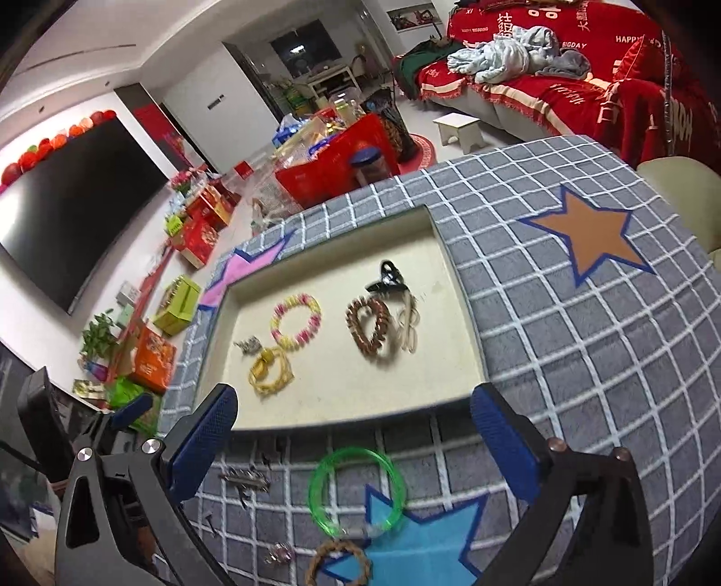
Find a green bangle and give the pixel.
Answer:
(356, 492)

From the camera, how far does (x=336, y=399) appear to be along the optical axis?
0.231 meters

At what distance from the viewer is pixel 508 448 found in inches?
2.91

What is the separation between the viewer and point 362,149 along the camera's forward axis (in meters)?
0.701

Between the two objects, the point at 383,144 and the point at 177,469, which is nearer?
the point at 177,469

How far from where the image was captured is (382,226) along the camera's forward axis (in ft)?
0.989

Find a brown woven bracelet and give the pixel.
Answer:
(338,564)

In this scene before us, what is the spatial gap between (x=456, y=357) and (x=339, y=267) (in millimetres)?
182

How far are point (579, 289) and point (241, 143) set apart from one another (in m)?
5.089

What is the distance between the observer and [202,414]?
0.084 meters

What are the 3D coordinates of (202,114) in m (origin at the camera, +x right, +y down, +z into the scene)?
(-2.541, -3.261, 3.298)

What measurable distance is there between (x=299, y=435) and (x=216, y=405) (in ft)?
0.478

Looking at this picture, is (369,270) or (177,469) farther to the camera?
(369,270)

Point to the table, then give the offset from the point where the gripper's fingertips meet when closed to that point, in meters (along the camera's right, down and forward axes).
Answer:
[563, 343], offset (0.163, -0.009, 0.040)

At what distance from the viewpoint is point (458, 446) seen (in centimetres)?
16.8

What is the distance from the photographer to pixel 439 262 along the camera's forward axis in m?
0.270

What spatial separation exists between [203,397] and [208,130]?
5071mm

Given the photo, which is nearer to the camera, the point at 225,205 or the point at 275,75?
the point at 225,205

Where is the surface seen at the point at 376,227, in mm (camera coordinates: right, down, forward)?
(27, -91, 304)

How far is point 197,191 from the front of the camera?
7.134 ft
